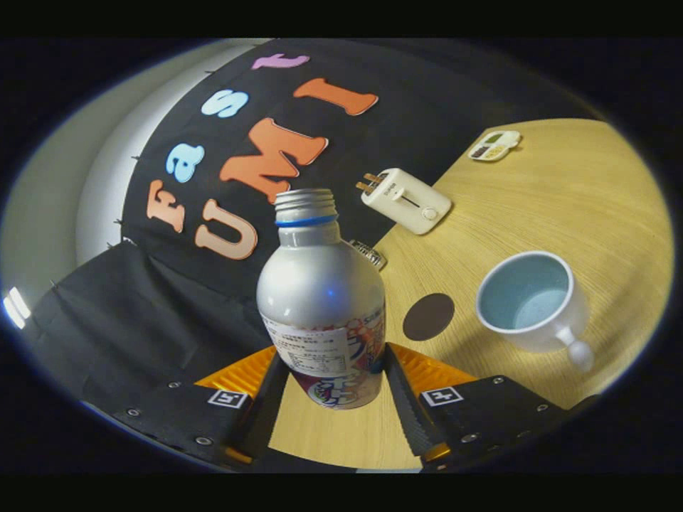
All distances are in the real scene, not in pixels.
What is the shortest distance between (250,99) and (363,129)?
0.439m

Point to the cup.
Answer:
[532, 301]

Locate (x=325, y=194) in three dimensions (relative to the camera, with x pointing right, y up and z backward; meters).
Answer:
(-0.007, 0.032, -0.102)

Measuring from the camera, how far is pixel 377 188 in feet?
1.503

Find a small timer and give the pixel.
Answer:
(493, 145)

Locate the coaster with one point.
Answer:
[428, 316]

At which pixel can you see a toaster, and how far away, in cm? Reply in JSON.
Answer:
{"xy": [406, 200], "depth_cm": 43.8}

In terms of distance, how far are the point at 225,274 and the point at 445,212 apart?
1.066 meters

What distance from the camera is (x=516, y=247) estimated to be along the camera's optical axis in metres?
0.219

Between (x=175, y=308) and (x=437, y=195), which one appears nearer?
(x=437, y=195)

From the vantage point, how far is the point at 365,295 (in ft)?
0.331

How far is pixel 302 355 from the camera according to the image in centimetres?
10.3

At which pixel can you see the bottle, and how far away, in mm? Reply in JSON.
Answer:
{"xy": [322, 306], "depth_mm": 93}

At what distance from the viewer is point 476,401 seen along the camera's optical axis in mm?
59

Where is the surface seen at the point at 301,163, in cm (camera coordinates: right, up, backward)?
(-13.7, 37.5, -75.5)

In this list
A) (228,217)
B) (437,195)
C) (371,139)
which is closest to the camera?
(437,195)

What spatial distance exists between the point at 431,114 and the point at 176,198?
3.682 ft

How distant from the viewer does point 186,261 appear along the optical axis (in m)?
1.067

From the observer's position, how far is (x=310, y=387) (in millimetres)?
116

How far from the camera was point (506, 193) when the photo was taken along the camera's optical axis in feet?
0.929

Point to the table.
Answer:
(564, 192)

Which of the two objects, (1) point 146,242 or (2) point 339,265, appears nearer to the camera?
(2) point 339,265

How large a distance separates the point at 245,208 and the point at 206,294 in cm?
62.0
